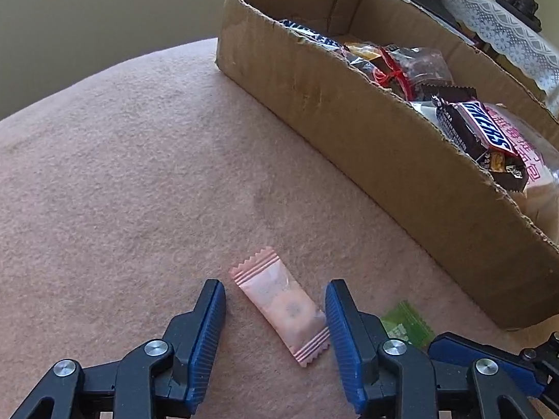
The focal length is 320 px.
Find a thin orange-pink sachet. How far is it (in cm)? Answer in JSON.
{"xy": [262, 277], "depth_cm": 13.0}
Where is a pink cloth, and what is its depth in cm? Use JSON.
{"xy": [83, 221], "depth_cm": 12.8}
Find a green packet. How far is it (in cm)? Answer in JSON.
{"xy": [402, 323], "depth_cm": 12.7}
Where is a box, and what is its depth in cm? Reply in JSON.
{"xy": [522, 277], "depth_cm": 10.6}
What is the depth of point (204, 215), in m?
0.142
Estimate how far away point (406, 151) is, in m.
0.123
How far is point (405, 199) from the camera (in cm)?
14.2
